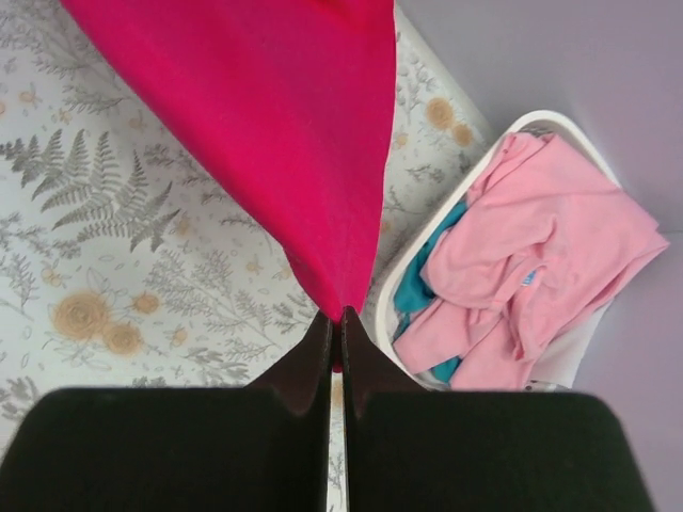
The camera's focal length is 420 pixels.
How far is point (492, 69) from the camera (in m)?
0.497
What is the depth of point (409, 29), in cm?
51.2
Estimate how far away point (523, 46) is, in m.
0.448
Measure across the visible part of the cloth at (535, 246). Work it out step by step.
Real size ≈ 30.8 cm
Edge pixels: (421, 371), (601, 175)
Size in pixels = sqrt((601 - 421)^2 + (371 - 175)^2) = 266 px
